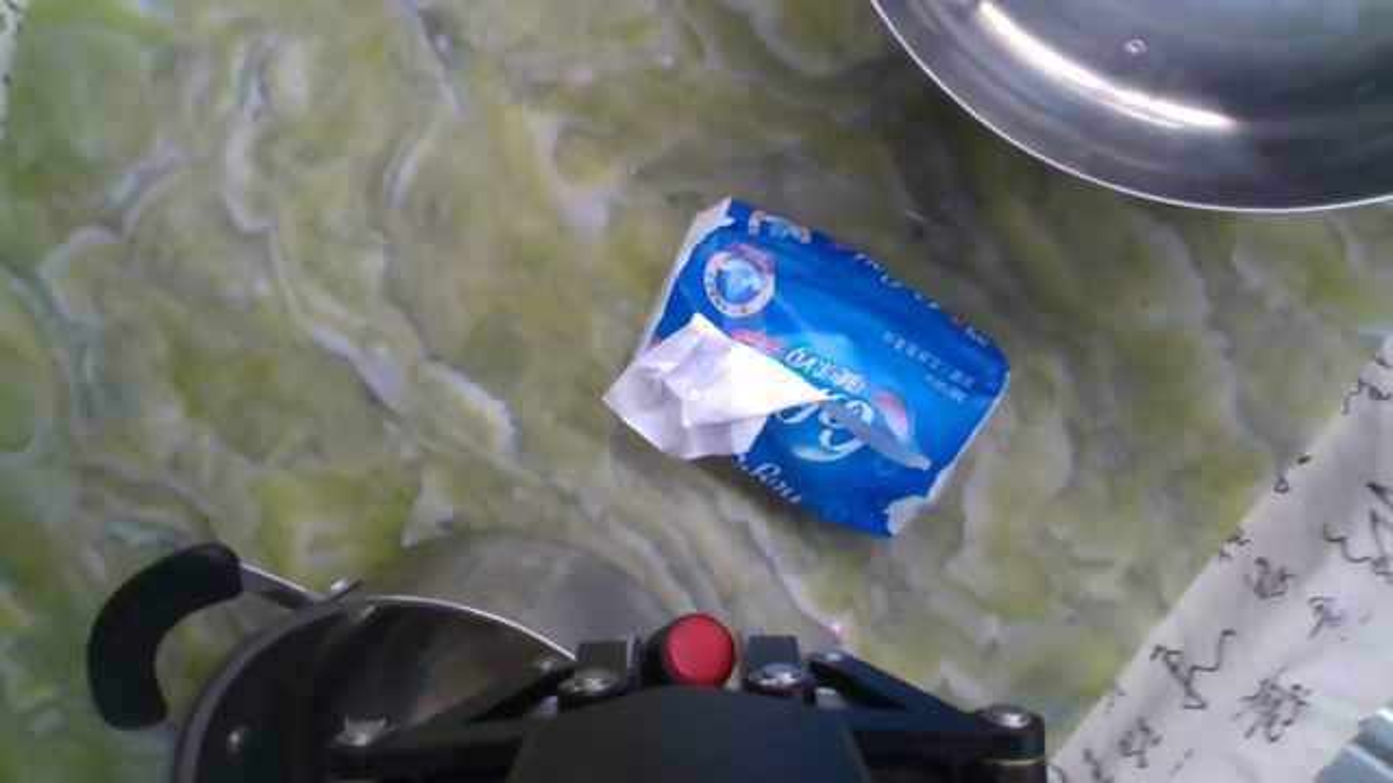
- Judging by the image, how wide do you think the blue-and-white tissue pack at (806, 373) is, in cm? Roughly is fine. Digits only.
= 14
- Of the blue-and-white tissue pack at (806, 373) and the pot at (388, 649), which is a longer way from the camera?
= pot
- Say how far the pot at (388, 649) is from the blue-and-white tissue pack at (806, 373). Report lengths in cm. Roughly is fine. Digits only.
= 25
